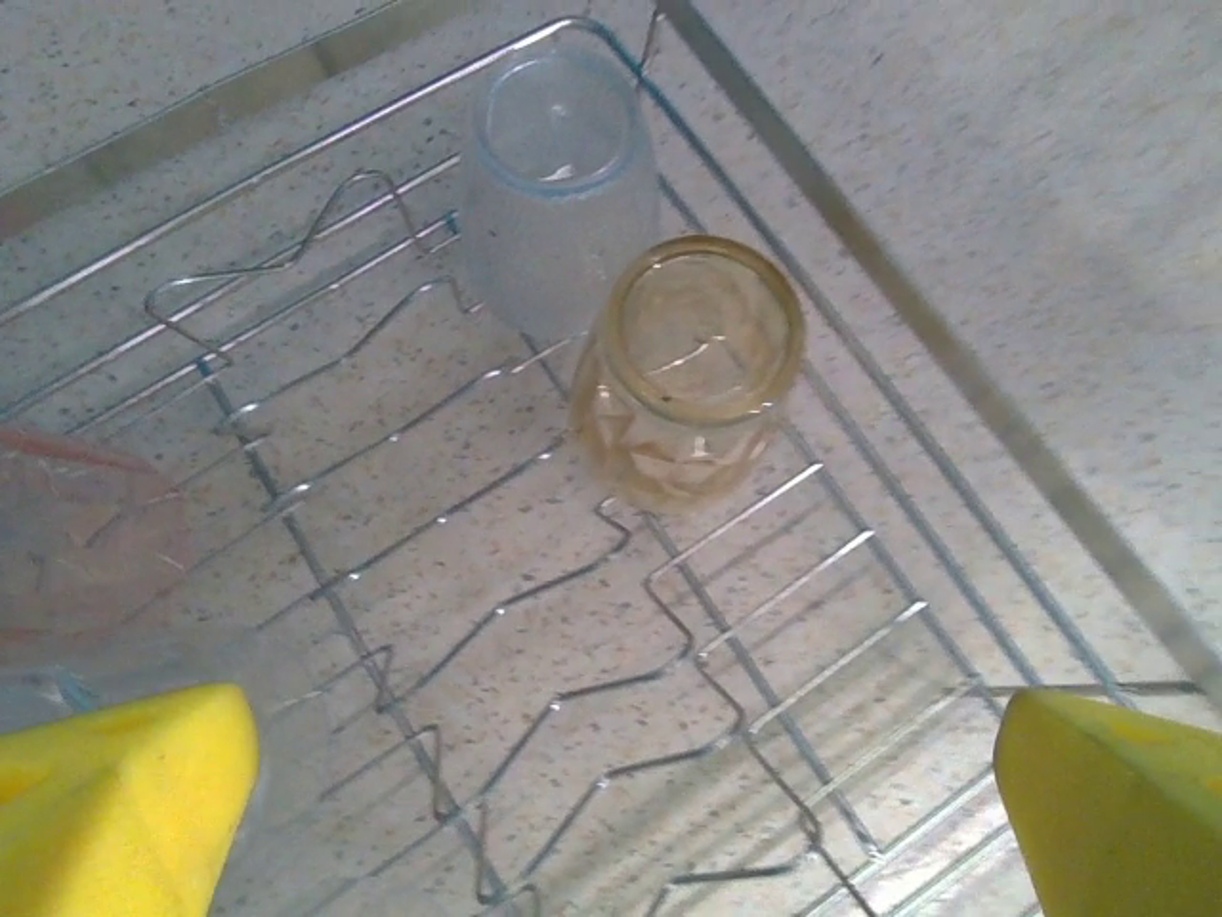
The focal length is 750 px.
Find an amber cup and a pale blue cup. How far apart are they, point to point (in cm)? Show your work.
Amber cup: pixel (688, 363), depth: about 19.9 cm
Pale blue cup: pixel (554, 191), depth: about 20.5 cm
Offset across the image: about 6.0 cm
Depth offset = 20.5 - 19.9 = 0.6 cm
Straight-line distance = sqrt(offset across the image^2 + depth offset^2) = sqrt(6.0^2 + 0.6^2) = 6.0 cm
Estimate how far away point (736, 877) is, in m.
0.263
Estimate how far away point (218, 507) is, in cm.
29.2
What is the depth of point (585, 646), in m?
0.281
